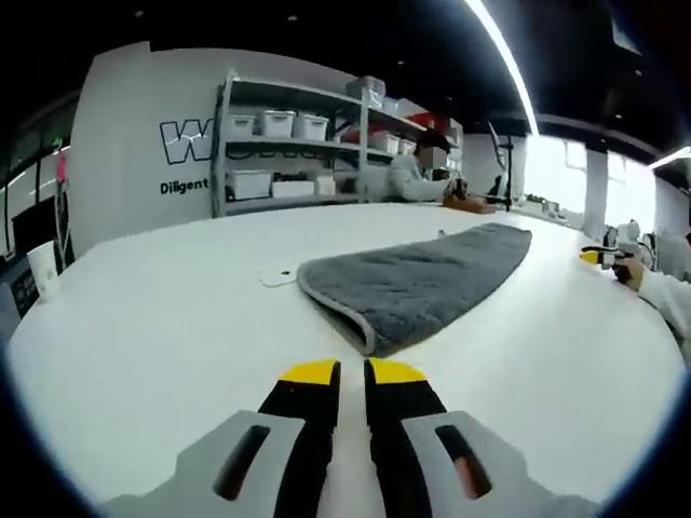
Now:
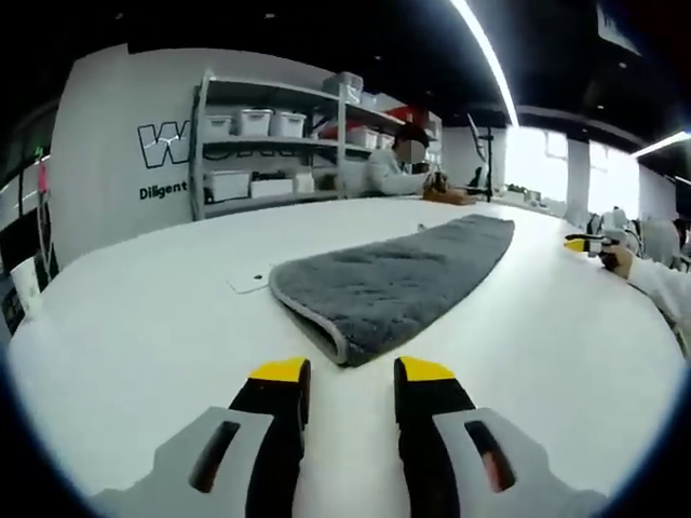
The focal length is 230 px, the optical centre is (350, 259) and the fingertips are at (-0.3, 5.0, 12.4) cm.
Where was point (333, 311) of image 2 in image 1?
[362, 305]
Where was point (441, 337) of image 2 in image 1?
[460, 336]
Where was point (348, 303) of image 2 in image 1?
[375, 300]
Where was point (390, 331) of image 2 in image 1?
[414, 326]
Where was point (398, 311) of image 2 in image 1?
[422, 308]
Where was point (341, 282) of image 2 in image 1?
[368, 279]
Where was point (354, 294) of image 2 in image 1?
[381, 291]
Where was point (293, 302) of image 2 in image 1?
[322, 297]
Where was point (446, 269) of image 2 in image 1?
[466, 273]
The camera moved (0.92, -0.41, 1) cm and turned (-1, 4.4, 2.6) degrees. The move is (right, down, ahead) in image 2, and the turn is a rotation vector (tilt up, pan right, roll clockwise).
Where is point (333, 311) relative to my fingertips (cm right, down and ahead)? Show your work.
Match in image 1: (362, 305)
Lens distortion: too large to triangulate
Depth: about 15.9 cm
Right of the camera = (x - centre x) * depth / focal length = (333 - 350) * 15.9 / 230 = -1.2 cm
Down from the camera = (y - centre y) * depth / focal length = (311 - 259) * 15.9 / 230 = 3.6 cm
From the fingertips = (right, down, depth) - fingertips = (-1.2, 3.6, 15.9) - (-0.3, 5.0, 12.4) = (-0.9, -1.4, 3.5) cm
Between the fingers? no
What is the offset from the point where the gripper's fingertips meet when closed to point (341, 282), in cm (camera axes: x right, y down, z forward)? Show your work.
Match in image 1: (368, 279)
Lens distortion: small
With the camera's turn undone = (368, 279) rotated by (1, -4.4, -2.6) degrees = (351, 274)
Parallax in x = 351 - 341 = 10 px
Pixels from centre = 351 - 350 = 1 px
Depth = (focal length * move right - pixels from centre * move ahead) / parallax = (230 * 0.92 - 1 * 1) / 10 = (211.6 - 1) / 10 = 210.6 / 10 = 21.1 cm
Right of the camera = (x - centre x) * depth / focal length = (341 - 350) * 21.1 / 230 = -0.8 cm
Down from the camera = (y - centre y) * depth / focal length = (282 - 259) * 21.1 / 230 = 2.1 cm
From the fingertips = (right, down, depth) - fingertips = (-0.8, 2.1, 21.1) - (-0.3, 5.0, 12.4) = (-0.5, -2.9, 8.7) cm
Between the fingers? no
